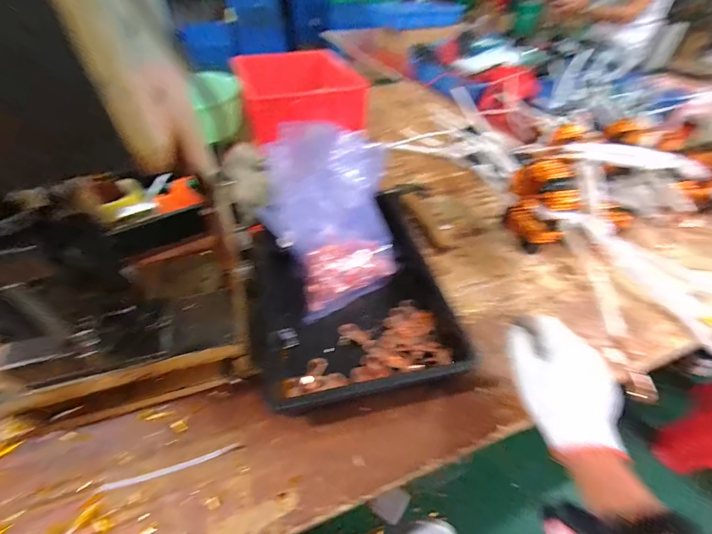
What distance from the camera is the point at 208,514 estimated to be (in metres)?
0.317

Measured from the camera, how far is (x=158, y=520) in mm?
315

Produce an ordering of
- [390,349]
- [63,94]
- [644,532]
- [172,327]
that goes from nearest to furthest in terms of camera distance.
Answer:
[644,532] → [63,94] → [172,327] → [390,349]

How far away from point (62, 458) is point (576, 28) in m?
2.901

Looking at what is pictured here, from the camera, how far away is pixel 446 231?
24.59 inches

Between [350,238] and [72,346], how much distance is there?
0.367m

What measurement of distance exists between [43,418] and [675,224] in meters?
0.986

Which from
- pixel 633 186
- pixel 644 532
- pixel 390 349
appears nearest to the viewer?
pixel 644 532

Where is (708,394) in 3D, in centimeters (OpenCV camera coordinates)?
(105.6, 38.1, 96.2)

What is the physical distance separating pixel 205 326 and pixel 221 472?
0.158 meters

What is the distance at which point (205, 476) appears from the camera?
13.43 inches

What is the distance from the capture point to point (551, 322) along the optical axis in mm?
345

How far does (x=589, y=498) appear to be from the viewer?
263 mm

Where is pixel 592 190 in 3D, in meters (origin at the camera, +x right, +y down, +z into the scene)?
(0.434, -0.141, 0.590)

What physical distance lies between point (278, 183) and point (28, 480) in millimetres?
461

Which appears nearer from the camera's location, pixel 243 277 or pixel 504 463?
pixel 243 277

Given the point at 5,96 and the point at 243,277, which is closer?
the point at 5,96

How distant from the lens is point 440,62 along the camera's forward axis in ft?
4.457

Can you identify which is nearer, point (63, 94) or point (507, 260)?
point (63, 94)

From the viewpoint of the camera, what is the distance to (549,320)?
0.348 meters

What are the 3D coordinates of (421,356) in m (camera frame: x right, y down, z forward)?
(0.088, 0.120, 0.430)

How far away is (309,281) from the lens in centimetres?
48.2

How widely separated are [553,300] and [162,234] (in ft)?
2.277
